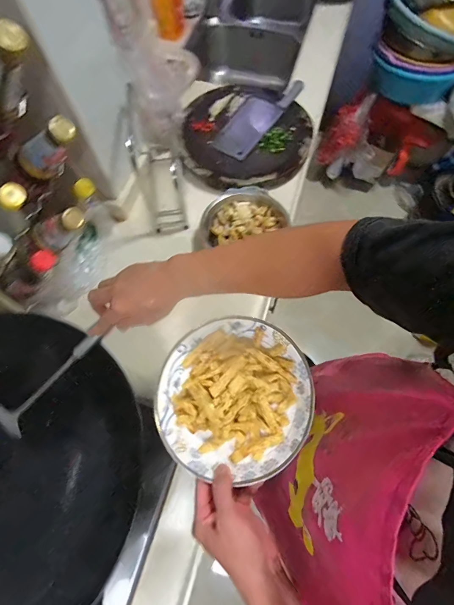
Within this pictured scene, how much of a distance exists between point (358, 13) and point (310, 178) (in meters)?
0.718

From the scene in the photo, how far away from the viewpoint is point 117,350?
65.2 cm

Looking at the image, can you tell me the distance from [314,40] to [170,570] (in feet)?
6.452

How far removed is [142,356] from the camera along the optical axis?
2.202ft

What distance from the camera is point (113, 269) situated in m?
0.787

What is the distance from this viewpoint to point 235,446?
1.430 feet

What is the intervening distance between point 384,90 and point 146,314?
1.602 meters

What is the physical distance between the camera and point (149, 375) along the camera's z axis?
67.0 cm

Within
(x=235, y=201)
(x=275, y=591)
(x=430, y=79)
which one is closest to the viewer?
(x=275, y=591)

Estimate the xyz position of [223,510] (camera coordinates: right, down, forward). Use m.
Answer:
(-0.004, 0.228, 0.357)

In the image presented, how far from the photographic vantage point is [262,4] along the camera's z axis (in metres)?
1.458

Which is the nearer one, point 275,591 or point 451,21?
point 275,591

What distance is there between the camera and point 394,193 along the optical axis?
1.820 metres

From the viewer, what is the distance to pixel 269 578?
0.344 metres

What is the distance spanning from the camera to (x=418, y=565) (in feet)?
0.678

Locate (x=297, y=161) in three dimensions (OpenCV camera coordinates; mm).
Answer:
(177, -351, 811)

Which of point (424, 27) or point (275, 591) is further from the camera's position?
point (424, 27)

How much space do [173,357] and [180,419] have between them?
0.087 meters

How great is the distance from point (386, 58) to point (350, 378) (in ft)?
4.950

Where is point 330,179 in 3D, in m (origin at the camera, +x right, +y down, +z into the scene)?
(0.578, -0.689, 1.818)

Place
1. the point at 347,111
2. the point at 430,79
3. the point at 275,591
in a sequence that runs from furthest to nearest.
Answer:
1. the point at 347,111
2. the point at 430,79
3. the point at 275,591

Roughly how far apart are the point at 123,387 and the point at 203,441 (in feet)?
0.901

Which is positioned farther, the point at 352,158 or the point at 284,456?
the point at 352,158
